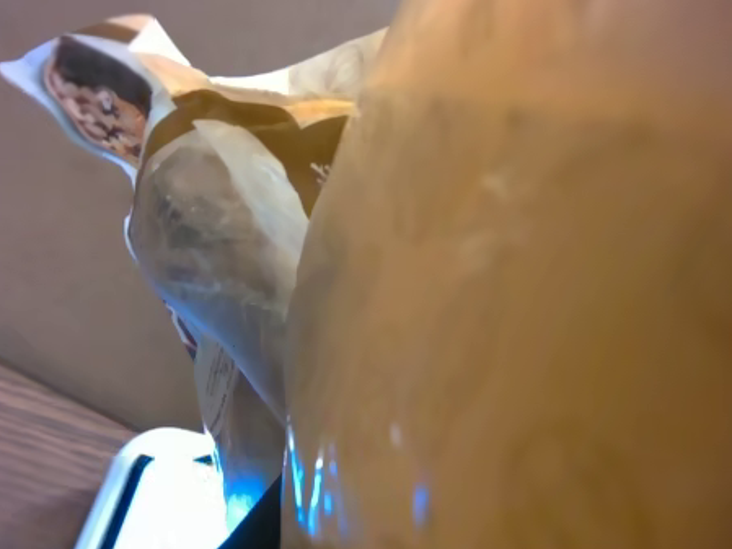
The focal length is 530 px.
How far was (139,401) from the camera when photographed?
1.111ft

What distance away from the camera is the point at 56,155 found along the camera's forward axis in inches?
10.07

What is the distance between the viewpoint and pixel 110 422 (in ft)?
1.11

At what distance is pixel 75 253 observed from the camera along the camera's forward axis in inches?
11.22

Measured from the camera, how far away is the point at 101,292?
0.971 feet

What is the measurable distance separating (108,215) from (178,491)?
0.13 metres

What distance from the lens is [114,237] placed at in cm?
27.4

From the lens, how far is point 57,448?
0.31 meters

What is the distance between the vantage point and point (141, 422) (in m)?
0.35

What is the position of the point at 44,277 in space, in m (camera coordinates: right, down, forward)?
(-0.172, 0.002, 0.299)

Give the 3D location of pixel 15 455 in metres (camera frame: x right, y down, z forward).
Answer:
(-0.188, 0.098, 0.299)

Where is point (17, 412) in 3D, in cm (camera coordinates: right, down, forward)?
(-19.7, 7.9, 31.5)

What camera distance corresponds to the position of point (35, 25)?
22.5 centimetres
